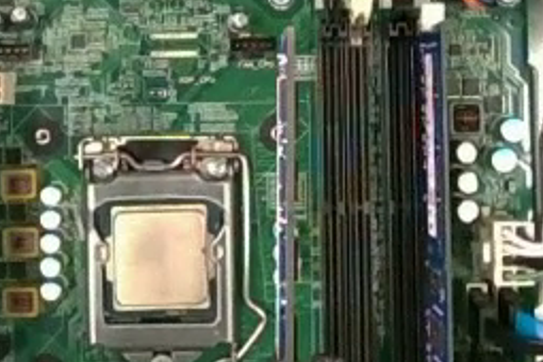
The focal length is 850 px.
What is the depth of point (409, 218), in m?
0.262
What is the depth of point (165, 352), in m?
0.263
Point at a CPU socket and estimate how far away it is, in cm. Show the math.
Pixel: (167, 199)
Opposite edges: (163, 137), (163, 352)
Apparent size = 352 − 137 = 215 px
Real size ≈ 6.7 cm
Depth = focal length × real size ÷ apparent size = 850 × 6.7 ÷ 215 = 26.5 cm
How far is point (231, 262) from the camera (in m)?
0.262
